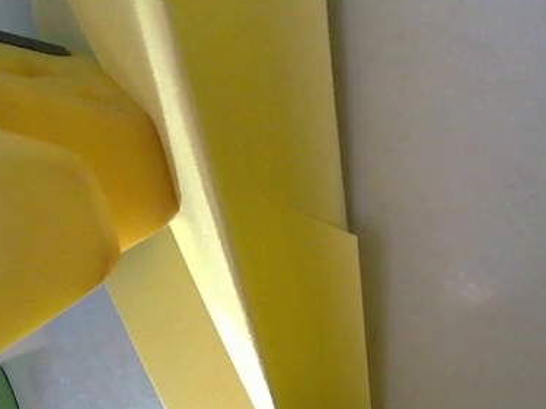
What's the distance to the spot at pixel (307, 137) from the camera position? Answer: 6.7 cm
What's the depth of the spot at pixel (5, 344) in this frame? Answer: 6.1 cm
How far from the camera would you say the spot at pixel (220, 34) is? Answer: 6.6 cm
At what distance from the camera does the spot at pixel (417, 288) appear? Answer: 6.5 cm
